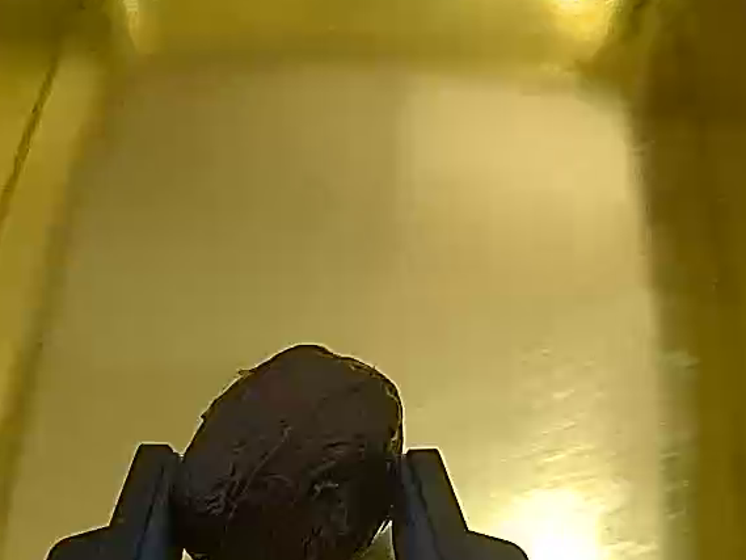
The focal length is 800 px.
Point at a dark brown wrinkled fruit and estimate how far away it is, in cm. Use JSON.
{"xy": [283, 487], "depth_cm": 9.8}
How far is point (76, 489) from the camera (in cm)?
15.8
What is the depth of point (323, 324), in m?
0.173
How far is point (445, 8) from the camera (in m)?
0.215
